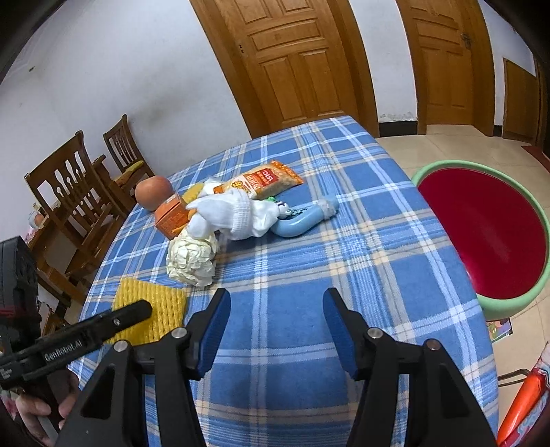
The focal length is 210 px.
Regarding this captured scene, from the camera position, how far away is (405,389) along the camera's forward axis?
0.293 ft

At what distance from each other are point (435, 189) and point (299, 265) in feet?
0.854

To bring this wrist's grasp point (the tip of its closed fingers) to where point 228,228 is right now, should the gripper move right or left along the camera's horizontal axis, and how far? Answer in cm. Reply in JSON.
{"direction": "left", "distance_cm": 4.2}

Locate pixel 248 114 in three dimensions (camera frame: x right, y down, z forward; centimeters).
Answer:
(-20.4, -92.2, 135.6)

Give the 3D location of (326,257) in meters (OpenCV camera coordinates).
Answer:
(0.044, 0.016, 0.179)

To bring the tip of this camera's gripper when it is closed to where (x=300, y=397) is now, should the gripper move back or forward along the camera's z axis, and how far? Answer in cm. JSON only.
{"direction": "back", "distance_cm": 1.9}

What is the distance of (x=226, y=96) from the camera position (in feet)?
4.042

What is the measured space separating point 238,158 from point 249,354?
1.135 feet

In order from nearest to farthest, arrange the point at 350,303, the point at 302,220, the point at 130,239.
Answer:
the point at 350,303
the point at 302,220
the point at 130,239

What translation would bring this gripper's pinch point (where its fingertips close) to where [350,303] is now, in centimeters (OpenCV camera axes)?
(5.4, 1.1, 1.6)

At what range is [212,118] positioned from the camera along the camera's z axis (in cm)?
136.8

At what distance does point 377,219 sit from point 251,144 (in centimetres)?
32.8

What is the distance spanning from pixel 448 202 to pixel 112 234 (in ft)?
4.184

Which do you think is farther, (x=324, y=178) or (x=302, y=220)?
(x=324, y=178)

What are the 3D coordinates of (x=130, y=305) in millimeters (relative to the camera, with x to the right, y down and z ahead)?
(-120, 55, 138)

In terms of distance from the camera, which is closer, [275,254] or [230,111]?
[275,254]

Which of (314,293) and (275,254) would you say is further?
(275,254)

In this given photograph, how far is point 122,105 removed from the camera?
3.833ft

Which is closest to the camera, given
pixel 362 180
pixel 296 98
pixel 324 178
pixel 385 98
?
pixel 362 180

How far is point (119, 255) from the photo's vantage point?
31.7cm

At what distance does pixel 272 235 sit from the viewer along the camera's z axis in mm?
218

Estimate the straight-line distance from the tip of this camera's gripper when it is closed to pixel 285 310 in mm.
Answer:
36

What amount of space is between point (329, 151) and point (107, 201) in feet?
3.689

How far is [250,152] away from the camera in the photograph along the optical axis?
1.258 ft

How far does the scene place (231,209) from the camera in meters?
0.181

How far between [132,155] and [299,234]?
196.7 cm

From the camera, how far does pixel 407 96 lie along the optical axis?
1049 mm
